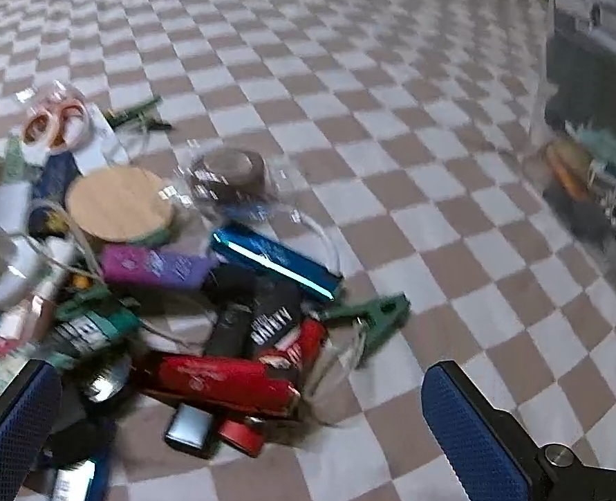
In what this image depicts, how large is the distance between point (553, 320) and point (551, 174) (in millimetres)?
156

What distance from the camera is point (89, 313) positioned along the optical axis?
7.40 inches

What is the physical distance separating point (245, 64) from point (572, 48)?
31.2cm

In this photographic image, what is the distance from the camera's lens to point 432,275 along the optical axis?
26.0 centimetres

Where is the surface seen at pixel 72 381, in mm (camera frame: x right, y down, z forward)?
(-108, 63, 171)

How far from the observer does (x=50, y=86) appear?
12.02 inches

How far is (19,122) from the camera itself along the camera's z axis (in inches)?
12.13

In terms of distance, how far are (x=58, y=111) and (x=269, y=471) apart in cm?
30.1

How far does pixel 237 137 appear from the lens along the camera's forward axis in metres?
0.325

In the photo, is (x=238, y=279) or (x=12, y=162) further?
(x=12, y=162)

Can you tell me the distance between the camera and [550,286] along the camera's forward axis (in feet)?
0.877

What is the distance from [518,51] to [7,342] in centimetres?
69.8

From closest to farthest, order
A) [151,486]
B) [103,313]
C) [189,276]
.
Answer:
1. [151,486]
2. [103,313]
3. [189,276]

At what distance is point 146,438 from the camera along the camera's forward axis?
0.583ft

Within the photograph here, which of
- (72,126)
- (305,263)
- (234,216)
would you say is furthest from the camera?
(72,126)

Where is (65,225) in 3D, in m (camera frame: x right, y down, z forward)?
(-0.144, -0.014, 0.226)

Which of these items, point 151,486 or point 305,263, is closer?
point 151,486

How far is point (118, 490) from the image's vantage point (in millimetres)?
158

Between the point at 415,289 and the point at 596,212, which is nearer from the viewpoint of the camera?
the point at 415,289

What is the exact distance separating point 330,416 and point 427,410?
9.9cm

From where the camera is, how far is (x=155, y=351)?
0.198 metres

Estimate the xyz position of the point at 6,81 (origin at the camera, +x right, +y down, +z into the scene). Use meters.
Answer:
(-0.319, -0.185, 0.350)

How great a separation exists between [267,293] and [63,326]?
0.338 ft
